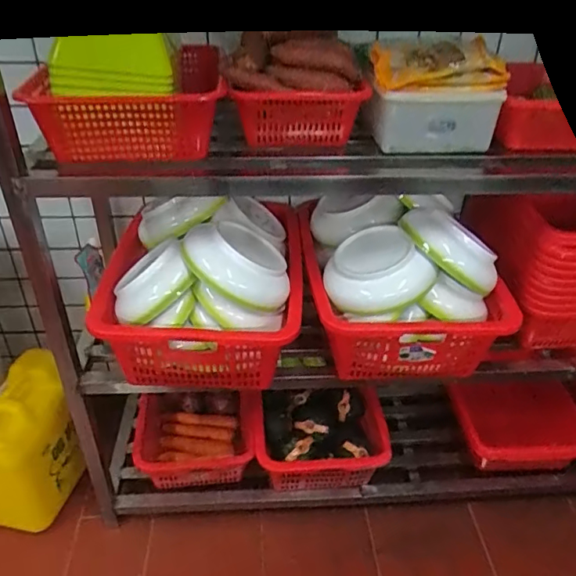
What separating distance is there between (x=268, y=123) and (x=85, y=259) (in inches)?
23.44

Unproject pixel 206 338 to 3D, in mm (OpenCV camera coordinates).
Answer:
(-156, 96, 1000)

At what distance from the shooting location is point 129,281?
1.063 metres

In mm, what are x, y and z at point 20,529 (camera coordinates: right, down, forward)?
(-738, 667, 1446)

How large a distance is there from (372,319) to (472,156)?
1.200 feet

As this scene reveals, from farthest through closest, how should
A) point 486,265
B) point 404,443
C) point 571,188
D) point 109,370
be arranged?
1. point 404,443
2. point 109,370
3. point 486,265
4. point 571,188

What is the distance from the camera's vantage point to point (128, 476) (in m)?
1.501

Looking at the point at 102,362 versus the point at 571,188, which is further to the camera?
the point at 102,362

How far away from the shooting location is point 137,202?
1388 mm

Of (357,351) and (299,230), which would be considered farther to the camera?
(299,230)

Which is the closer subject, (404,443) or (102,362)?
(102,362)

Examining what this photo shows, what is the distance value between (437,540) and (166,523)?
2.439ft

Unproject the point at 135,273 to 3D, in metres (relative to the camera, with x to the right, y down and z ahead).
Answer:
(-0.312, -0.030, 1.073)

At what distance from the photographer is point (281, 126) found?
3.082 feet

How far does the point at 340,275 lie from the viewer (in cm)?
107.4

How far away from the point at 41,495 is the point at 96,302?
0.676 meters

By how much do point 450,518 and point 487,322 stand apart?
69.5cm

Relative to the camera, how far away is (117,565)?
143.9cm

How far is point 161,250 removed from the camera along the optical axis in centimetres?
106.0

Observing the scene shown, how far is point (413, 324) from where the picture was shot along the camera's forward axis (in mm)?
1036

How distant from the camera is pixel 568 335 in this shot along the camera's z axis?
117.0cm

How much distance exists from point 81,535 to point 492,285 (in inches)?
49.72

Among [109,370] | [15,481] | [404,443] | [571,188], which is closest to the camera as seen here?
[571,188]
